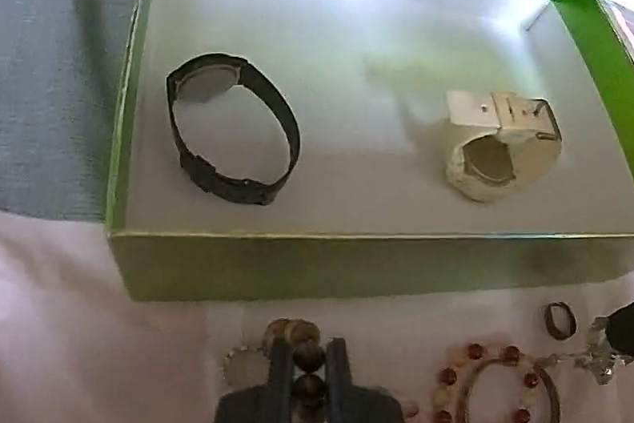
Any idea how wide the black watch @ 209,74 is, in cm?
5.8 cm.

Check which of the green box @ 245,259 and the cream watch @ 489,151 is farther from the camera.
The cream watch.

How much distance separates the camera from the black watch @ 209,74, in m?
0.218 m.

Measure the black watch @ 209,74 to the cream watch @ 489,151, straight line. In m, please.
0.150 m.

